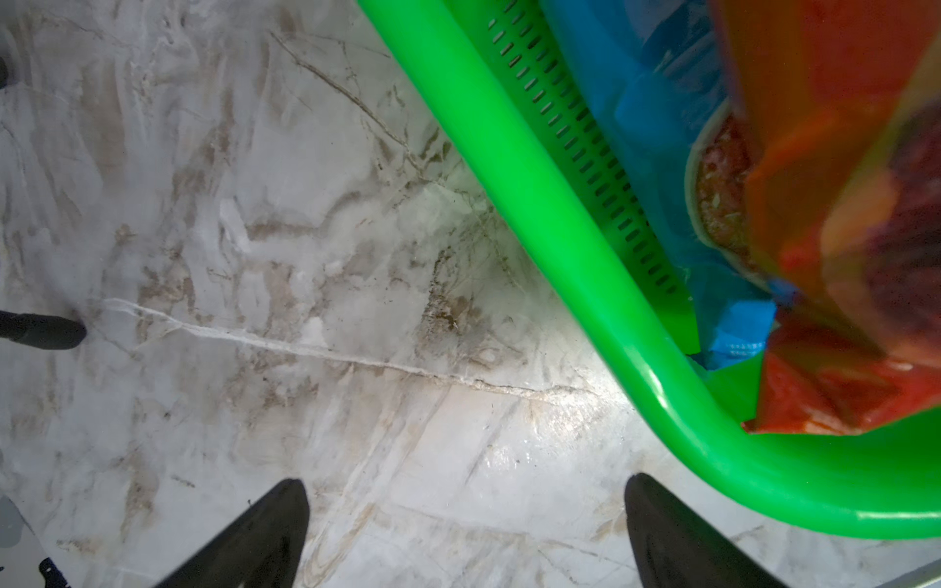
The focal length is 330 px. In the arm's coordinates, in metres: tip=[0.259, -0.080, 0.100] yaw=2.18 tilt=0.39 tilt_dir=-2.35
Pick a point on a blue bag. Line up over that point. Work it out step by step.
Blue bag: pixel (647, 101)
Where the gripper would land: (478, 385)
Error right in the picture: about 0.057 m
Error up in the picture: about 0.110 m
Picture right, in the arm's axes = (cos(yaw), sin(yaw)) = (cos(2.18), sin(2.18)) = (-0.572, 0.820)
Picture up, in the arm's axes = (-sin(yaw), cos(yaw)) = (-0.820, -0.572)
Move = error right * picture right + error up * picture up = 0.057 * (-0.572, 0.820) + 0.110 * (-0.820, -0.572) = (-0.123, -0.016) m
Target = tip + move = (0.259, -0.080) + (-0.123, -0.016) = (0.136, -0.096) m
Length of the move = sqrt((-0.123)^2 + (-0.016)^2) = 0.124 m
Already lined up (within 0.02 m)? 0.124 >= 0.02, so no
